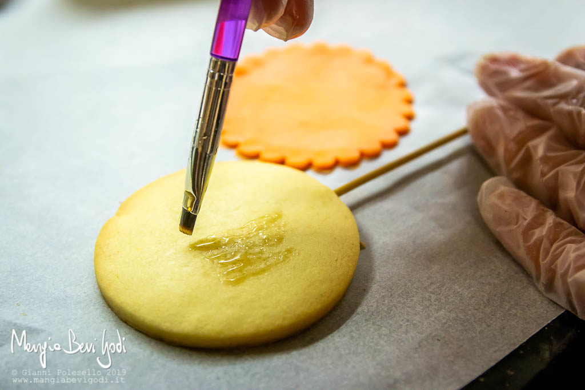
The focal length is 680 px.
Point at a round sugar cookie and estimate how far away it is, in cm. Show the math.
Pixel: (227, 257)
Opposite edges: (96, 276), (359, 238)
Span in the image = √((359 − 96)² + (276 − 238)²) = 266 px
Physical span ≈ 7.0 cm
Depth = focal length × physical span ÷ span in the image = 680 × 7.0 ÷ 266 = 17.9 cm
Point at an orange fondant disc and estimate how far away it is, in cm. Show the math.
Pixel: (316, 107)
Opposite edges: (227, 112), (409, 103)
Span in the image = √((409 − 227)² + (112 − 103)²) = 182 px
Physical span ≈ 6.8 cm
Depth = focal length × physical span ÷ span in the image = 680 × 6.8 ÷ 182 = 25.4 cm
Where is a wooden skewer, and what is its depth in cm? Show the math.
Pixel: (399, 163)
Opposite edges: (335, 193), (466, 128)
Span in the image = √((466 − 335)² + (193 − 128)²) = 146 px
Physical span ≈ 4.8 cm
Depth = focal length × physical span ÷ span in the image = 680 × 4.8 ÷ 146 = 22.4 cm
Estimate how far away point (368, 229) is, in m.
0.203
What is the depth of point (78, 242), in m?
0.196
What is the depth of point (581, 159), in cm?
19.3
